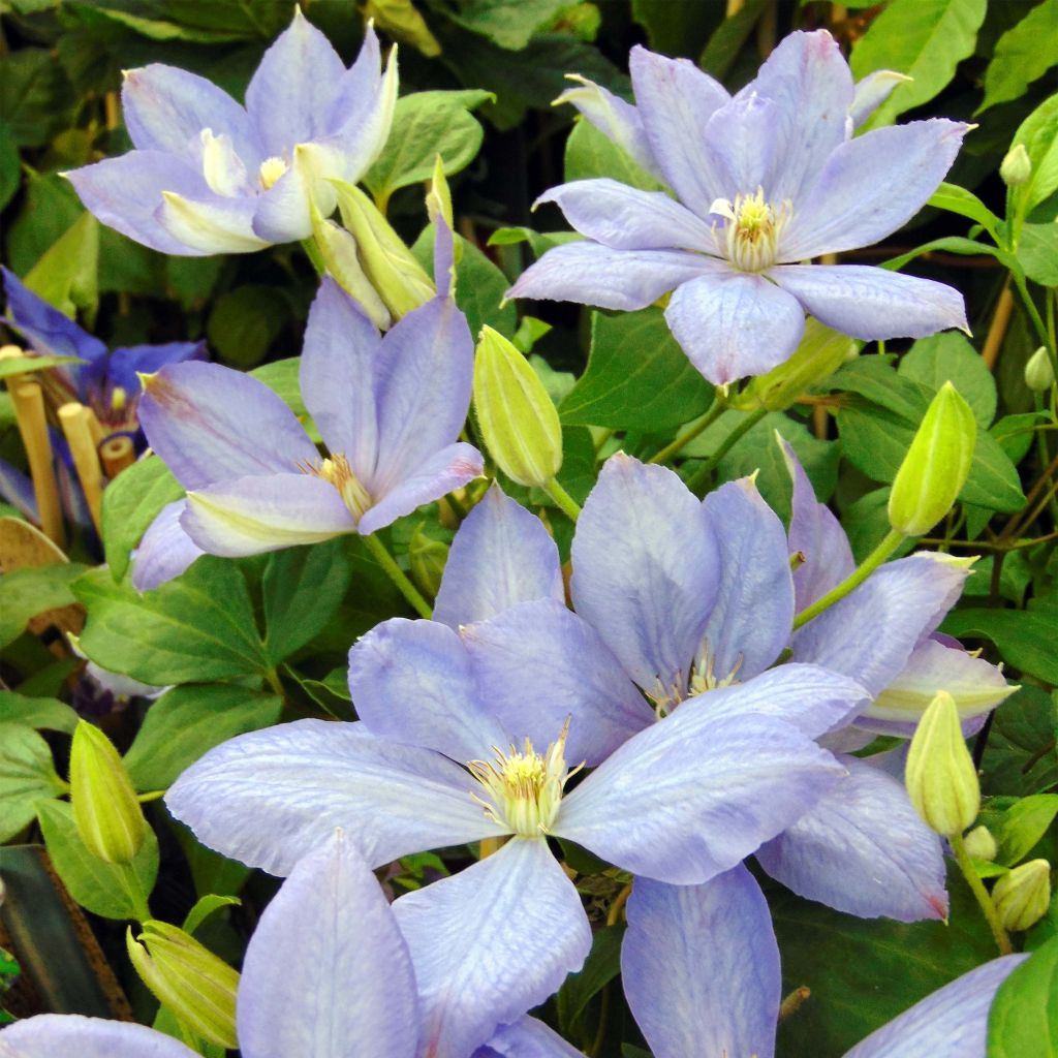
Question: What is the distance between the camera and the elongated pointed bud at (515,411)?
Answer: Approx. 0.505 m

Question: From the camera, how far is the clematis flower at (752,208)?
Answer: Approx. 0.573 m

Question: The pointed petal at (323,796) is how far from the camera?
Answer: Approx. 0.461 m

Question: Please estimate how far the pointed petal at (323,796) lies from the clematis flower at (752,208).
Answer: Approx. 0.225 m

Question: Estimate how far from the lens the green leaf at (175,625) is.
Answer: Approx. 0.633 m

